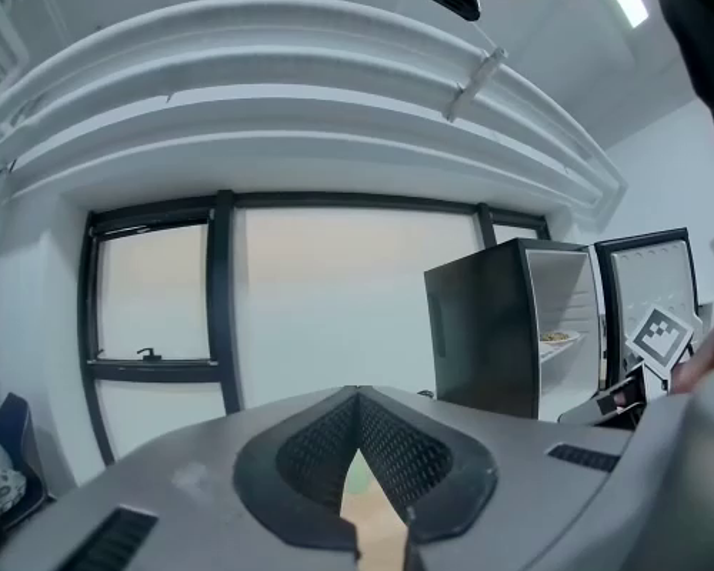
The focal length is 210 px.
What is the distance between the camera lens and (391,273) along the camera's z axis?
1.198 m

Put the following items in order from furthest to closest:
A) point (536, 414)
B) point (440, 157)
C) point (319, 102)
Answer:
point (440, 157) → point (319, 102) → point (536, 414)

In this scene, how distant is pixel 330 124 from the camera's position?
0.882m

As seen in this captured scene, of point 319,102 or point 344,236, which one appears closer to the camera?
point 319,102

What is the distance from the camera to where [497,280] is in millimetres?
405

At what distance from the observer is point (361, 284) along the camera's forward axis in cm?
114.4

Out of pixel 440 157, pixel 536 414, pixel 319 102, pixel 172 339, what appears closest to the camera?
pixel 536 414

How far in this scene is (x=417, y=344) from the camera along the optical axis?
1170 millimetres

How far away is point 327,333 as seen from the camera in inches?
41.84

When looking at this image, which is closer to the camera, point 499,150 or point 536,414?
point 536,414

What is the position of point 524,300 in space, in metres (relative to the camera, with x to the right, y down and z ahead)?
(0.313, 0.029, 0.346)

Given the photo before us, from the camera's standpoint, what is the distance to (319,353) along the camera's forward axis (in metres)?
1.039

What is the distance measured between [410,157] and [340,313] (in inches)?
34.46

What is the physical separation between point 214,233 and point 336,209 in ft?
2.145

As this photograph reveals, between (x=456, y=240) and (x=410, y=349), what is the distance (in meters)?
0.776

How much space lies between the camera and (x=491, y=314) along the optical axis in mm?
423

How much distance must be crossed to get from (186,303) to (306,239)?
697 mm

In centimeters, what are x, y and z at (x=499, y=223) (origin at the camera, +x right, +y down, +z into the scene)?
(112.2, -48.5, 149.3)

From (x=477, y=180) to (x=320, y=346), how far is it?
4.276ft

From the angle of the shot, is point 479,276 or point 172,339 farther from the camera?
point 172,339

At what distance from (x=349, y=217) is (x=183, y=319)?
102.4 cm

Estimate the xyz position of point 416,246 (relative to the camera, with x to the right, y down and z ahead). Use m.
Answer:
(0.359, -0.237, 1.268)

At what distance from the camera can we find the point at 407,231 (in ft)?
4.156
